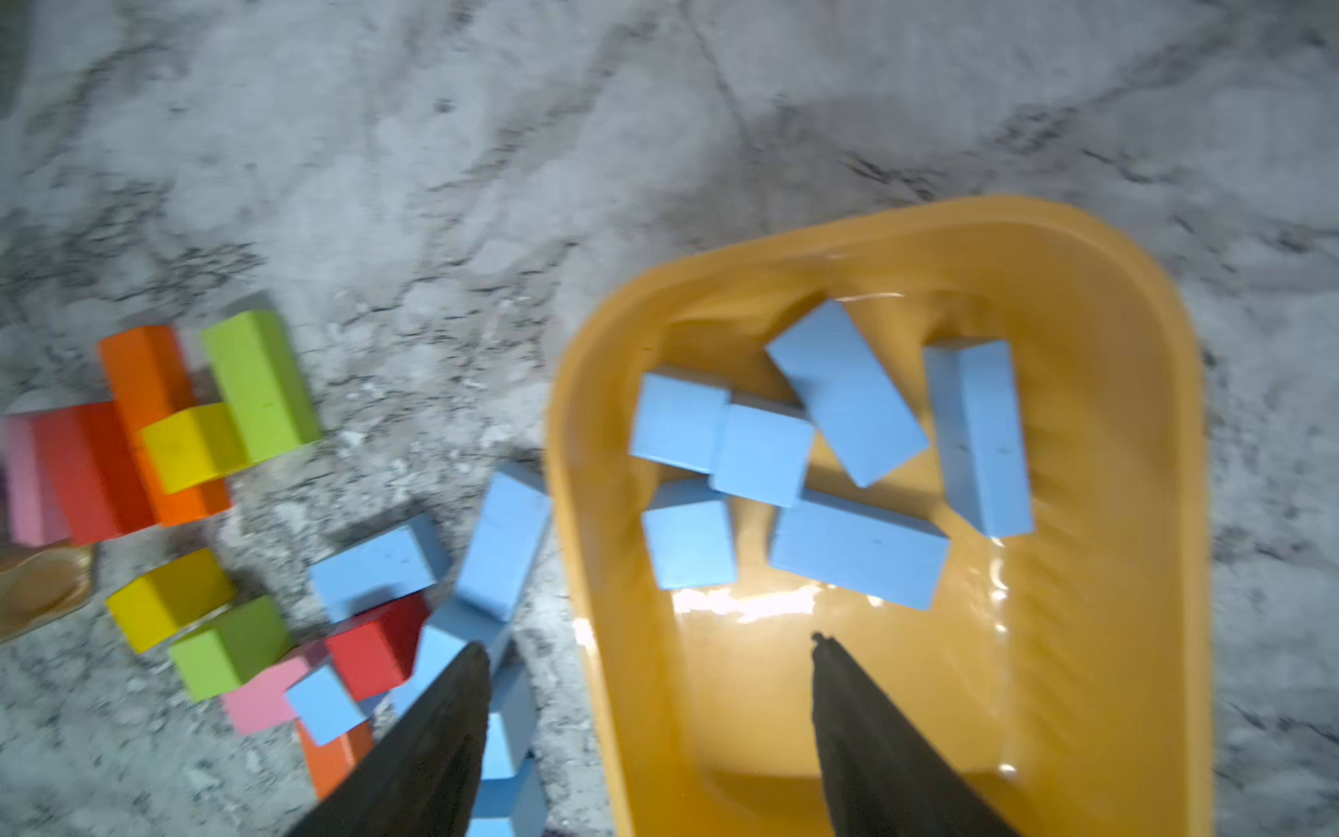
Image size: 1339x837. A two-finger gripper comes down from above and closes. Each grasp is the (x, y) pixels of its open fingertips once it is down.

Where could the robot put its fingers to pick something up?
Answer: [[220, 300], [264, 491]]

